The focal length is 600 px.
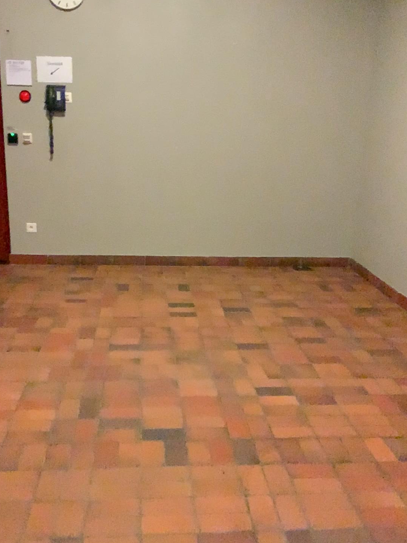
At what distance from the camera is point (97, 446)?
2.65 metres

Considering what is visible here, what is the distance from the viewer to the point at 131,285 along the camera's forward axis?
16.2 ft

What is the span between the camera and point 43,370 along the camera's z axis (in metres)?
3.35

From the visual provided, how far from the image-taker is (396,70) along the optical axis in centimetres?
490

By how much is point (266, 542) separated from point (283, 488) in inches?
12.8

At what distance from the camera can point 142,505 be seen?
7.46 ft

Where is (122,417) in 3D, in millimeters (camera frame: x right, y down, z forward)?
(-389, 707, 2895)

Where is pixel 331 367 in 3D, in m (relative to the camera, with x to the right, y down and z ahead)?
(0.75, 0.56, 3.54)

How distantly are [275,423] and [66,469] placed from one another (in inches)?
39.6

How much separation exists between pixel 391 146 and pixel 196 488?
3574 mm

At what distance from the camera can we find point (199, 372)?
341cm

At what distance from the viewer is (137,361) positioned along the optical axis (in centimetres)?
353

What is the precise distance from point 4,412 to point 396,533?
182 cm

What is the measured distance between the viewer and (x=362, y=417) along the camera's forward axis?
9.75 ft

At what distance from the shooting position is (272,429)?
2.84m

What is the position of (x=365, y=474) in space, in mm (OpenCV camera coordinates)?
(673, 843, 2515)
